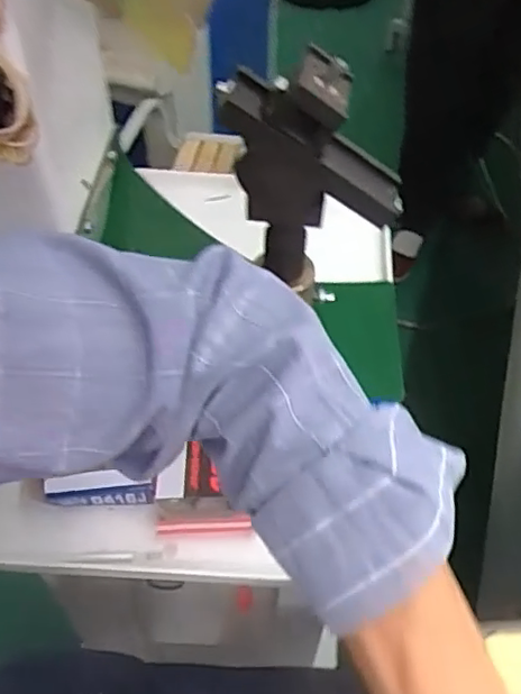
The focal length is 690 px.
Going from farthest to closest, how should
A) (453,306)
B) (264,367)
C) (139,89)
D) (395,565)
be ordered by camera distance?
(453,306) > (139,89) > (264,367) > (395,565)

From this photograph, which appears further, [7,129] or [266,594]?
[266,594]

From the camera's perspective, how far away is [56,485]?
1.787 feet

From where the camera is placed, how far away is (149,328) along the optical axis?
0.27m

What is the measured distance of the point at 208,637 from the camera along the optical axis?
2.522ft

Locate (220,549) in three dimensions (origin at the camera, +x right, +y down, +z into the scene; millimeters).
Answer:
(-32, 163, 548)

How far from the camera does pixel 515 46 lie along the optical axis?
1.47m

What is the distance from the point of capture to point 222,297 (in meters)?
0.29

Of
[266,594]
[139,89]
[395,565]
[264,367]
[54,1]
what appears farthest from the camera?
[139,89]

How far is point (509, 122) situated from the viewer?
1706 mm

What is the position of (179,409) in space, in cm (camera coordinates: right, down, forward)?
(-3.2, 2.5, 27.7)

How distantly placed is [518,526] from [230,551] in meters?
0.65

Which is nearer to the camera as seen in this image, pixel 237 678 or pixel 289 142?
pixel 289 142

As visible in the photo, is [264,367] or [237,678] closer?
[264,367]

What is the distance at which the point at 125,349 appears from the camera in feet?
0.87

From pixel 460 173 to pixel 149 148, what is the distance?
0.78 metres

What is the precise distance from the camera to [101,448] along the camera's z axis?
0.27 m

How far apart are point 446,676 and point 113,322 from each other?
180mm

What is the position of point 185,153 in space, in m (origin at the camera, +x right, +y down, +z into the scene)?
(-0.131, -0.341, 1.256)

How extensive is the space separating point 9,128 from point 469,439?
1677mm

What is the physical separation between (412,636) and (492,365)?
163.5 centimetres

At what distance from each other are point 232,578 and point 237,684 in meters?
0.09

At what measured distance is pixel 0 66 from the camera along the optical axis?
1.283 feet
